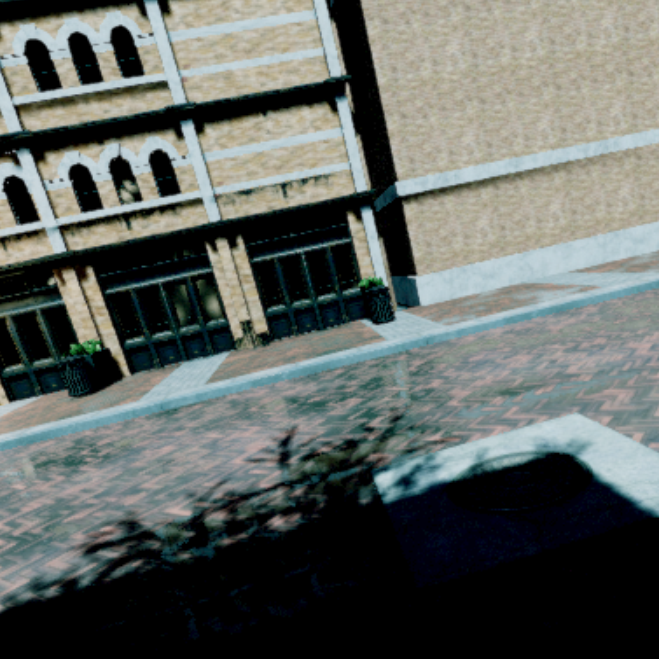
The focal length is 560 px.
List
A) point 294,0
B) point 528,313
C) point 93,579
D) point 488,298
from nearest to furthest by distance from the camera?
point 93,579 → point 528,313 → point 488,298 → point 294,0

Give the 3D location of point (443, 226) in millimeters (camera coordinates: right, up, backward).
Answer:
(3375, 2919, -16507)

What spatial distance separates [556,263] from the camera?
1667 cm

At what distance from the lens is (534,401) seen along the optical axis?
18.8 ft

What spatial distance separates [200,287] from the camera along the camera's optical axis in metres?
16.6

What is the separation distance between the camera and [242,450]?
22.0 feet

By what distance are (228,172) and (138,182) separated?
7.36 feet

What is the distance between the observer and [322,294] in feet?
54.9

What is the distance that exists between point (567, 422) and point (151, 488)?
435 centimetres

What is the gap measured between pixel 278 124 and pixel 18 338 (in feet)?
29.1

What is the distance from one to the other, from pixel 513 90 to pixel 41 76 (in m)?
12.1

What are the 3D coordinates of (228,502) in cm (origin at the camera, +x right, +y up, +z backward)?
(-90, -159, -512)

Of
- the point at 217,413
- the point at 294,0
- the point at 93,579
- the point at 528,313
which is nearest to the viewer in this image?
the point at 93,579

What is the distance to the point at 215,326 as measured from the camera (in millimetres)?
16509

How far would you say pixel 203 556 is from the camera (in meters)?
4.14

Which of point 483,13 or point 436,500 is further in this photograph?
point 483,13

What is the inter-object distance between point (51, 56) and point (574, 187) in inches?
552

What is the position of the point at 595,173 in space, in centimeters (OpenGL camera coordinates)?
(803, 463, -1660)

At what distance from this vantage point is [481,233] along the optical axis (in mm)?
16589

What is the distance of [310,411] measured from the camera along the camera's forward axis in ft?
25.4

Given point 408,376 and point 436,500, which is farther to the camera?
point 408,376

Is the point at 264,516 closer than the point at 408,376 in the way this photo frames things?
Yes

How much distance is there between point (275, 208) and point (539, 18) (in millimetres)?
9029
